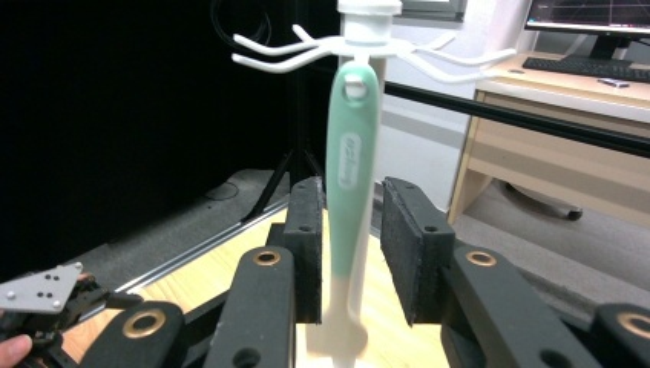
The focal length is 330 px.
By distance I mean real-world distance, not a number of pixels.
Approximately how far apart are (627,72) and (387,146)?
95.6 centimetres

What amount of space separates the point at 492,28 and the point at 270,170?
1.380 meters

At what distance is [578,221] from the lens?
67.59 inches

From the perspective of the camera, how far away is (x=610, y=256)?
149.3 cm

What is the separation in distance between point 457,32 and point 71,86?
1385mm

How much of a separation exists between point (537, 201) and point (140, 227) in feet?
6.893

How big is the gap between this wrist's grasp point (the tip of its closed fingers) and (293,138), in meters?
1.593

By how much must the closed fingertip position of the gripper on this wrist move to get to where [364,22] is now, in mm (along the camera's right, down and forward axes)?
(7, -72, 22)

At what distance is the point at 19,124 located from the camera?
3.340 ft

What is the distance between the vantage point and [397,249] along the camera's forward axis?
87 mm

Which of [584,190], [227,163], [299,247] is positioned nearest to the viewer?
[299,247]

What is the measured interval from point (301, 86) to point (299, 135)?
0.243 meters

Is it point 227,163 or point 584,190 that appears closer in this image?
point 584,190

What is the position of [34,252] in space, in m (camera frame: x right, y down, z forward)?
(-1.037, 0.246, 1.183)

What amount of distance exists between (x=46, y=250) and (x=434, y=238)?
5.136ft

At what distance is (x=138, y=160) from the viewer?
1354 mm

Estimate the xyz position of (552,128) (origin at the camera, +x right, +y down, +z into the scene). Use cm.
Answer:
(62.9, -15.3, 91.2)

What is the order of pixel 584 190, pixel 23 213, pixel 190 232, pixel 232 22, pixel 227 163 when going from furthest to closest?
pixel 227 163
pixel 190 232
pixel 232 22
pixel 584 190
pixel 23 213

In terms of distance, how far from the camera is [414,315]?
0.261ft

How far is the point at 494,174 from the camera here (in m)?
1.435

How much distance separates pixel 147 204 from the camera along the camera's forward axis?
4.803ft

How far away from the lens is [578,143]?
46.87 inches

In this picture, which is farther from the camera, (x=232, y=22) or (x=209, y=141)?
(x=209, y=141)

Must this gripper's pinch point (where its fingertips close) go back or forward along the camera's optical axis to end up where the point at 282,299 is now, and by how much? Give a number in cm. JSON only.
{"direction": "back", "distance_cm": 5.6}

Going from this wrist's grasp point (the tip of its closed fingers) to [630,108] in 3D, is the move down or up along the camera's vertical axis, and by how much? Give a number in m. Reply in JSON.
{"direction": "up", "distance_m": 0.239}

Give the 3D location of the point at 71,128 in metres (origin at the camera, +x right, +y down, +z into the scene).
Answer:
(-0.862, -0.189, 1.125)
